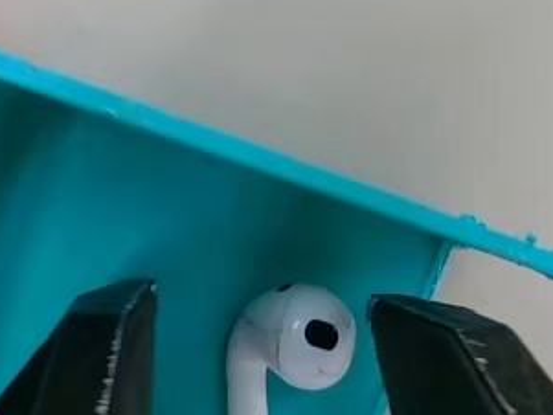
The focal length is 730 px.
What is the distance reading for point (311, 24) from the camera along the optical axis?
0.109 m

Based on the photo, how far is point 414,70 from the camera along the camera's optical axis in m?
0.113

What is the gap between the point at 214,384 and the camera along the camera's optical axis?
0.365 ft

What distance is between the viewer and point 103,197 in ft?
0.342

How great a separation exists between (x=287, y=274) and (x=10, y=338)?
0.043 m

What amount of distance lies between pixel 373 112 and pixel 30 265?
56mm

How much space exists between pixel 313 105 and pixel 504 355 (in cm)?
4.9

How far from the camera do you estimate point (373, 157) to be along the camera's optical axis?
11.3 centimetres

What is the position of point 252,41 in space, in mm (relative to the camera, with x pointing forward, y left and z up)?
(108, 4, 24)

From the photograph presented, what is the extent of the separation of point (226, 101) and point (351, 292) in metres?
0.035

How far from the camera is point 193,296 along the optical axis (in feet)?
0.358

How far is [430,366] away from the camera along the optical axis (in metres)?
0.087

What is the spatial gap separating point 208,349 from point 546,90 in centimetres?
6.6

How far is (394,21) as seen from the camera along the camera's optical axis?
112 mm

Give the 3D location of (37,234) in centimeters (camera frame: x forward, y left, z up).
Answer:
(10.3, 3.5, -0.4)

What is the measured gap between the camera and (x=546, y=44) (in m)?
0.118

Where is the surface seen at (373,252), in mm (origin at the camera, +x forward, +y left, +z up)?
(114, -15, -7)

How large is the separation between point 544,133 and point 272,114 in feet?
0.144
